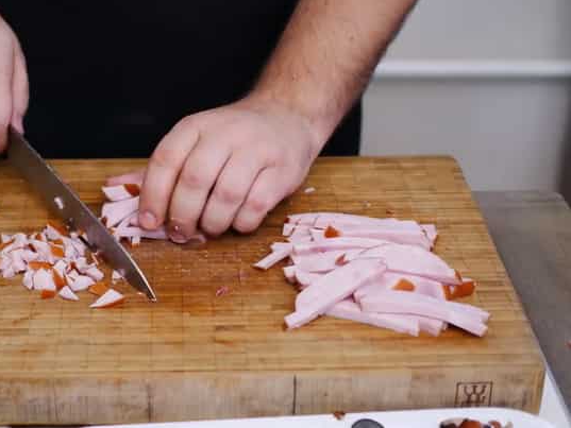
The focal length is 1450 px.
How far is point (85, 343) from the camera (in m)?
0.91
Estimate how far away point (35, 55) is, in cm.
120.9
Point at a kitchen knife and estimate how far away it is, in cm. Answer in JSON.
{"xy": [73, 209], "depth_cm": 101.9}
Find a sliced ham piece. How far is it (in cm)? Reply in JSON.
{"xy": [426, 309], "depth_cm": 91.5}
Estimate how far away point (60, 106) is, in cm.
122.9
